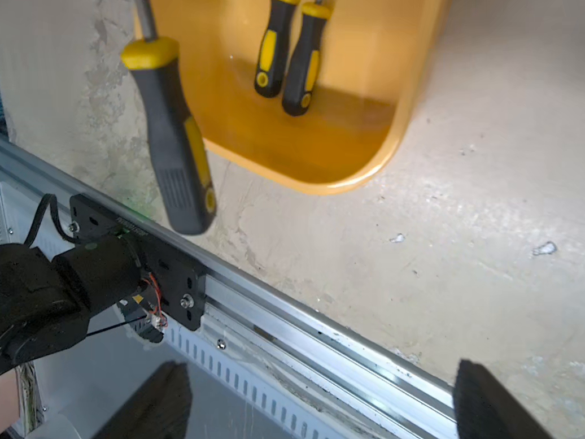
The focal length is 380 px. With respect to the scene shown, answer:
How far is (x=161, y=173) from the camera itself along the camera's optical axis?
128 millimetres

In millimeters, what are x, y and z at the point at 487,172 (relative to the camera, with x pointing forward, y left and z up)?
(196, -106, 24)

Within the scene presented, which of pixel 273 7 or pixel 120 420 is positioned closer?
pixel 120 420

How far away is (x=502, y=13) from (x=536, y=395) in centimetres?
20.2

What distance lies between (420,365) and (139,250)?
0.914ft

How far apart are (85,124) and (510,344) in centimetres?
41.9

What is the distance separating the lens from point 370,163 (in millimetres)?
161

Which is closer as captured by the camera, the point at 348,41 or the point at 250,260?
the point at 348,41

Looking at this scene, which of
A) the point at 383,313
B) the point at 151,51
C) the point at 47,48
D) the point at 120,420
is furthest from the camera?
the point at 47,48

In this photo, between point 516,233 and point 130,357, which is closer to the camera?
point 516,233

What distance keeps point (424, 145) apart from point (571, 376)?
0.14 m

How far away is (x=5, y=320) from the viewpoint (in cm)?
29.3

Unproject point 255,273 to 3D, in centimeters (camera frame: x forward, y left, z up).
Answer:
(33.3, 3.0, -4.1)

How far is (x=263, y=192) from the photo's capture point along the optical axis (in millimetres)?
296

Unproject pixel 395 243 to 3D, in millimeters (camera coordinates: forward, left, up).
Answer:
(244, -67, -14)

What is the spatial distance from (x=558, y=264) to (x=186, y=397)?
0.621ft

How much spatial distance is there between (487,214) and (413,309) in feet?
0.27

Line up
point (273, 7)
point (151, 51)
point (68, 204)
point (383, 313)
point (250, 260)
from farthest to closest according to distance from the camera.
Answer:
point (68, 204) → point (250, 260) → point (383, 313) → point (273, 7) → point (151, 51)

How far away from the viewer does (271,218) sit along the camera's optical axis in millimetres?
300

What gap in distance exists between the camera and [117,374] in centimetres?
54.6

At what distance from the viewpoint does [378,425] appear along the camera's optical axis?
1.013 ft

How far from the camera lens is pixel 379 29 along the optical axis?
197mm

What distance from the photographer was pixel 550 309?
0.667 feet
